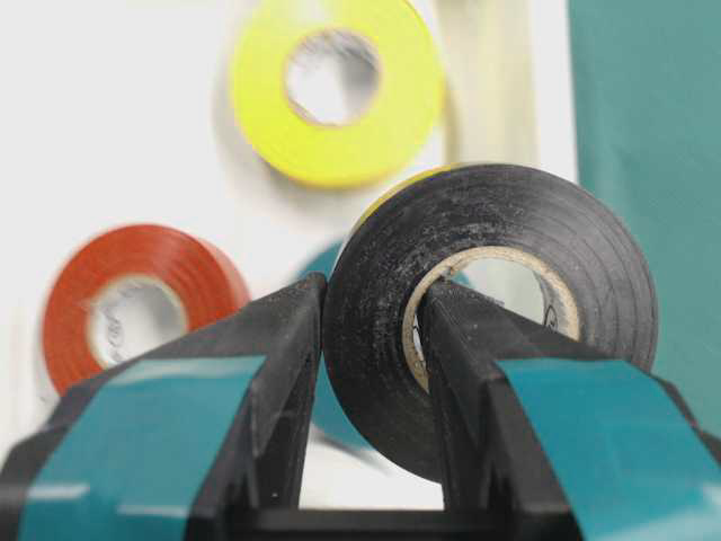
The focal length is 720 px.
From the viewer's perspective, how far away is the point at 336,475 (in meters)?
0.23

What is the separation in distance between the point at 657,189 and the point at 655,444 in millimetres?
193

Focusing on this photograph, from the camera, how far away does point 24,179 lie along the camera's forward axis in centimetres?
27.5

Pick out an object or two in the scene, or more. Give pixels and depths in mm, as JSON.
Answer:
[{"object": "black tape", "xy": [505, 210], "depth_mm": 136}]

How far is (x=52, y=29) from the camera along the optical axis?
283mm

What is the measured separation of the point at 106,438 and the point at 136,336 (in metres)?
0.19

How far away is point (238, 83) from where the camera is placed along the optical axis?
0.807ft

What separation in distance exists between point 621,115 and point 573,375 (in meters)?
0.19

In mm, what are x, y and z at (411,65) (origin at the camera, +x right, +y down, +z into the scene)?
(21, -67, 240)

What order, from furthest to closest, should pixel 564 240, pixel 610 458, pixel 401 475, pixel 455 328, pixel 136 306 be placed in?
pixel 136 306 > pixel 401 475 > pixel 564 240 > pixel 455 328 > pixel 610 458

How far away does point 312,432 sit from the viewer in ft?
0.77

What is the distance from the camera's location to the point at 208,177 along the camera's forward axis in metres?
0.27

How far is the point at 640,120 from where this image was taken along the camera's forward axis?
0.816ft

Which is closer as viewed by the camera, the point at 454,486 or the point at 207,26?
the point at 454,486

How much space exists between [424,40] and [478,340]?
0.525ft

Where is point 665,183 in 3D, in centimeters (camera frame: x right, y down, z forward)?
(10.8, -2.8, 24.5)

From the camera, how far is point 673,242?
242 millimetres

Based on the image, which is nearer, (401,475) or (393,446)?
(393,446)
